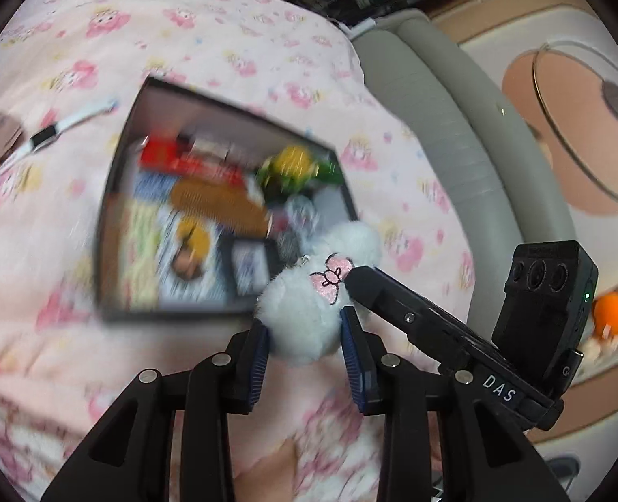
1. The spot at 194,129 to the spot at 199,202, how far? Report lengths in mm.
105 mm
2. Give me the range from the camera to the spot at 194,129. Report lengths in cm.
26.0 cm
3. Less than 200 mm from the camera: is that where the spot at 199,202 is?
no
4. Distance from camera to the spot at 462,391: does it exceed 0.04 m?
yes
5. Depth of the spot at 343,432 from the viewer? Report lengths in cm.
24.3 cm
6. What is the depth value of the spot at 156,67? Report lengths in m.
0.272 m
